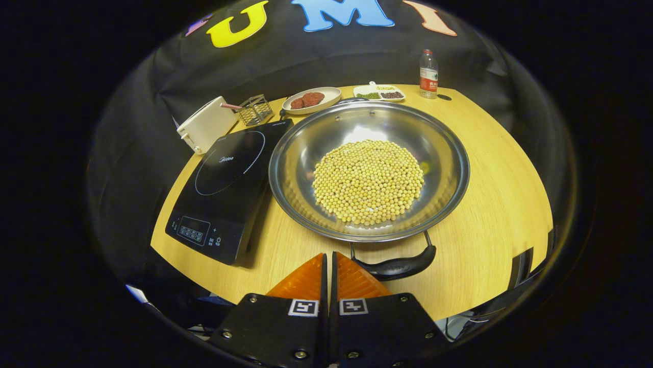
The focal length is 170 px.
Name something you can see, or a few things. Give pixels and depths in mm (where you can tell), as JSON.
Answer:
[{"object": "bottle", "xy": [428, 74]}, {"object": "wide steel pot", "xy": [449, 158]}, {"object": "black induction cooktop", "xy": [224, 189], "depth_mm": 245}, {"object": "white toaster", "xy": [206, 124], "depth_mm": 398}, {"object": "small wire basket", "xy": [255, 109]}, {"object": "divided dish", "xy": [380, 92], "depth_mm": 442}]

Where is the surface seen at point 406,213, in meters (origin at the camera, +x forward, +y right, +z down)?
(0.192, 0.102, 0.037)

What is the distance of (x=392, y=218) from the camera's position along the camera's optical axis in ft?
0.636

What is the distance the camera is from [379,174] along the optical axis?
0.236 metres

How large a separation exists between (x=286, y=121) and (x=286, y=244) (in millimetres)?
299

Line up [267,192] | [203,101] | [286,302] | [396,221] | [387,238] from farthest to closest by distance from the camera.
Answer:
[203,101], [267,192], [396,221], [387,238], [286,302]

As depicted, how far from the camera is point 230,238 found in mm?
184

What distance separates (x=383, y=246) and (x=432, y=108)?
45.5cm

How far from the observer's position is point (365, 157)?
0.261m

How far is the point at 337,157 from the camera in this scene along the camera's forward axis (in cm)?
27.5

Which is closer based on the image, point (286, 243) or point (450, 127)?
point (286, 243)

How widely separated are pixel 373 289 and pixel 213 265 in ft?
0.914

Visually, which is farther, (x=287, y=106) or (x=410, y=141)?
(x=287, y=106)

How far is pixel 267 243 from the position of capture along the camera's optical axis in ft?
0.732

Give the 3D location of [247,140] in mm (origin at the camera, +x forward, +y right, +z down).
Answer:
(331, -186, -125)

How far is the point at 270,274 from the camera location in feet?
0.626

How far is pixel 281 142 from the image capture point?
243 mm

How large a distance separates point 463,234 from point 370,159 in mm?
200
